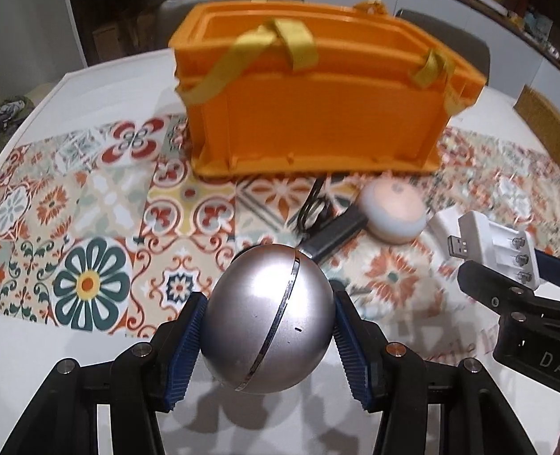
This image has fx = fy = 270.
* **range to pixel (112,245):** 22.3 cm.
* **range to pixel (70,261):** 20.8 cm.
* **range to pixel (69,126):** 32.8 cm.
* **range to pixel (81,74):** 44.7 cm.
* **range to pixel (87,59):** 77.0 cm.
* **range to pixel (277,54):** 16.7 cm.
